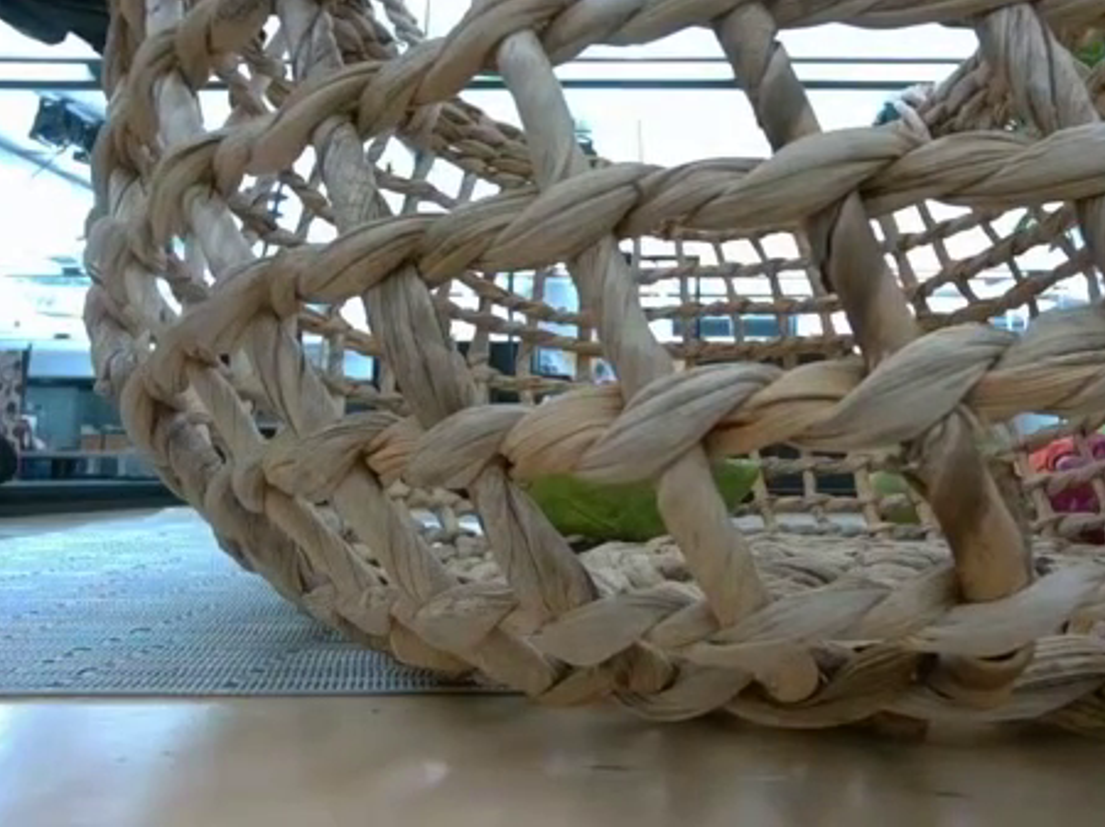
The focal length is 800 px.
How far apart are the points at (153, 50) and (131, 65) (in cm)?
2.6
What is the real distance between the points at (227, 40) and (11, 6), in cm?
8.4
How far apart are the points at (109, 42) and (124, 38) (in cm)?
0.7
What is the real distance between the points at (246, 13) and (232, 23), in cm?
0.7
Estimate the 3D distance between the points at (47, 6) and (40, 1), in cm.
0.4
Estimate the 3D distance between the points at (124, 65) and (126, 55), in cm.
1.3
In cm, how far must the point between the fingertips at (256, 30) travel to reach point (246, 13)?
1.0
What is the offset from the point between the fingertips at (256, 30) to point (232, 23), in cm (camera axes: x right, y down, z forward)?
-0.5, 0.2, -1.1
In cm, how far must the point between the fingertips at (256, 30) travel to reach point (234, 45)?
1.3
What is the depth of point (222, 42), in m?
0.352
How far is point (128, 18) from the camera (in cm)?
32.4
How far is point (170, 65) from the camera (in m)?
0.428
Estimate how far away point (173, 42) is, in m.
0.353
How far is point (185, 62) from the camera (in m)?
0.427
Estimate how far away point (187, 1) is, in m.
0.331
